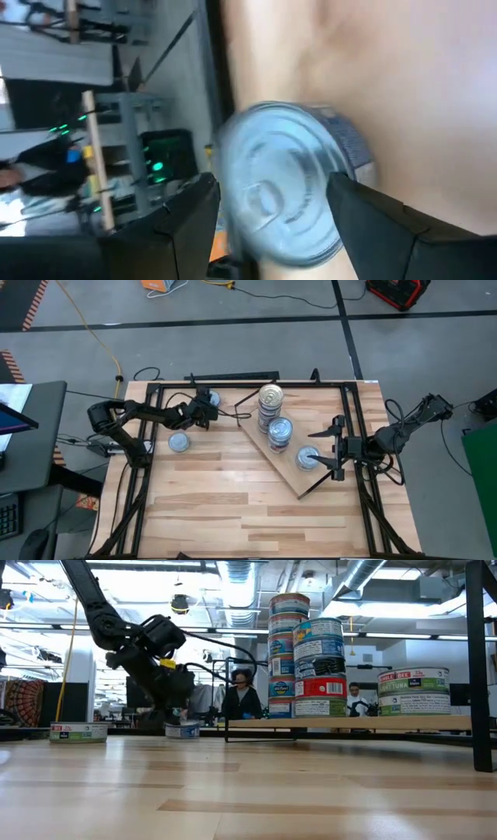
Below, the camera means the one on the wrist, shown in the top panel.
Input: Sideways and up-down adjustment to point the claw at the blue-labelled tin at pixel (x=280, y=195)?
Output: Right: 0.5 centimetres / down: 1.3 centimetres.
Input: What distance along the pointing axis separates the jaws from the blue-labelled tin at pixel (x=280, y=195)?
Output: ~1.4 centimetres.
